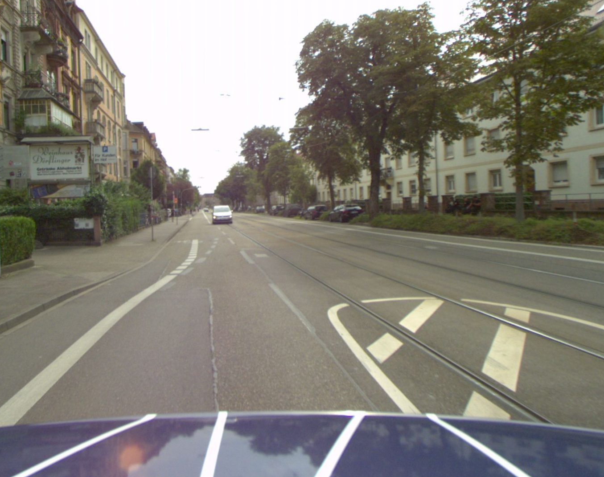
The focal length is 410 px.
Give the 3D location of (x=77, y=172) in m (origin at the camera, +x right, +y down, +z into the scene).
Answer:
(-9.55, -2.77, 15.50)

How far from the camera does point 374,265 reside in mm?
11171

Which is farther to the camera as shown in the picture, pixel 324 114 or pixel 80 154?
pixel 324 114

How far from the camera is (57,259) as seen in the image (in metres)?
12.6

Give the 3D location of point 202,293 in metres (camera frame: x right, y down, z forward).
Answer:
(-1.96, 1.05, 7.58)

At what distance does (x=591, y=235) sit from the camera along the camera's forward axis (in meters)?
14.1

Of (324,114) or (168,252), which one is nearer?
(168,252)

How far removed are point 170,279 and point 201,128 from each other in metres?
28.7

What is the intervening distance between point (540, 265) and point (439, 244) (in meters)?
4.98

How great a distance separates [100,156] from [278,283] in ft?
37.5

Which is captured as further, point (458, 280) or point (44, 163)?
point (44, 163)

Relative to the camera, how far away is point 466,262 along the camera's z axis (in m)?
11.3

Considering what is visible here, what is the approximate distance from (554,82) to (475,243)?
6.23 m

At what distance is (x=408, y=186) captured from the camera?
4539cm

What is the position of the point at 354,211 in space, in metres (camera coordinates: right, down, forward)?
(3.62, -2.16, 32.74)

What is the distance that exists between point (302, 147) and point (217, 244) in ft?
76.5

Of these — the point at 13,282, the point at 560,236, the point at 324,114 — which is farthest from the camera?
the point at 324,114

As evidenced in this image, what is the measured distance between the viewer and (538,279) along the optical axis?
29.9 feet

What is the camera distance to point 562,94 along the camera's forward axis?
16.3 metres

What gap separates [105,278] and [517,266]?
9.75m

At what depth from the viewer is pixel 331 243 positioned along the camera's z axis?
657 inches

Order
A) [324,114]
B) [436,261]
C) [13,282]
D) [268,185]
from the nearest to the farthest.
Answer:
[13,282] < [436,261] < [324,114] < [268,185]

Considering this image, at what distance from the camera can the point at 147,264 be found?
1188 centimetres
